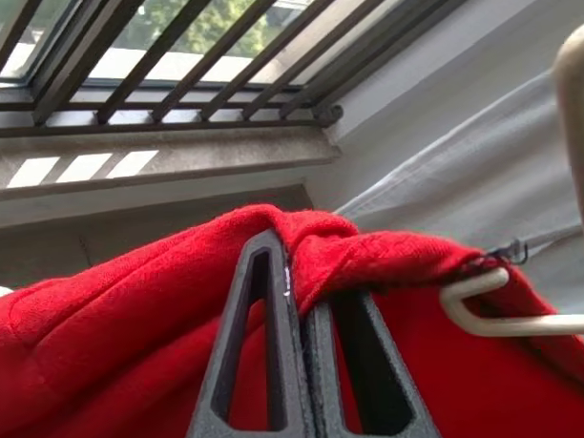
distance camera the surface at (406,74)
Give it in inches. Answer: Estimated at 59.4 inches.
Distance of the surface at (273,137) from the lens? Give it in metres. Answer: Maybe 1.580 metres.
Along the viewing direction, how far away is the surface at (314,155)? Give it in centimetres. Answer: Around 168.2 centimetres.
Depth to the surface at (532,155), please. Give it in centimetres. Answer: Roughly 86.4 centimetres from the viewpoint.
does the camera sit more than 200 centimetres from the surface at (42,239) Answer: No.
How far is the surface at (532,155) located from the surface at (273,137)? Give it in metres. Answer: It's about 0.814 metres.
